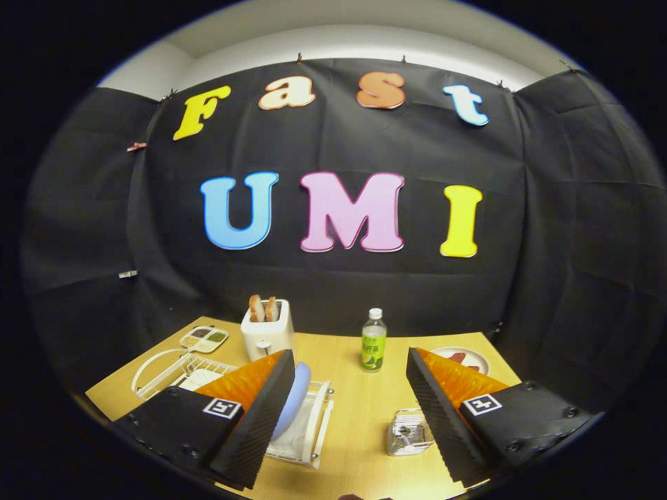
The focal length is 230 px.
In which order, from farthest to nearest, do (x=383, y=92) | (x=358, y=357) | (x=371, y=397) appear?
1. (x=383, y=92)
2. (x=358, y=357)
3. (x=371, y=397)

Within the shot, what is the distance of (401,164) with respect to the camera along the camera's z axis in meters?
0.692

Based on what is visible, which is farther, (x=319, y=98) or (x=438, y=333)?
(x=438, y=333)

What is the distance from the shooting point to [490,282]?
2.455 feet

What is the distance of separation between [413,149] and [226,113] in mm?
744

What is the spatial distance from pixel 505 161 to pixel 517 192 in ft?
0.525

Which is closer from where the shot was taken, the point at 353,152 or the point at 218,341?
the point at 218,341

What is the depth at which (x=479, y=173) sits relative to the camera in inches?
26.99

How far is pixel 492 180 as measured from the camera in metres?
0.687

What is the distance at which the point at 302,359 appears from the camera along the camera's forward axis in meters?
0.583

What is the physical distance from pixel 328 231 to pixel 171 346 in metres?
0.700

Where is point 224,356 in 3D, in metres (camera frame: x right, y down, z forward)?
(-0.334, 0.354, 0.549)

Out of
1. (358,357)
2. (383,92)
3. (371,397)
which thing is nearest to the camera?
(371,397)

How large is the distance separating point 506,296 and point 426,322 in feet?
1.324

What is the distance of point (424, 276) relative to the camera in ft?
2.447

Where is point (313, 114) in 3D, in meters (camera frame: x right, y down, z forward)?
(-0.084, -0.548, 0.668)

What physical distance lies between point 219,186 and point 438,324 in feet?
3.314

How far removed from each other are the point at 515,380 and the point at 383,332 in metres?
0.422

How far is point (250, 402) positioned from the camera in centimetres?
7.0

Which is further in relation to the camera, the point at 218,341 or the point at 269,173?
the point at 269,173

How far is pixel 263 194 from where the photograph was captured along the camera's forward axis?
71.3cm

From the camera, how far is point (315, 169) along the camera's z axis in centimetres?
69.8

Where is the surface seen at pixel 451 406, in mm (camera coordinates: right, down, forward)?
(44, 70, 59)
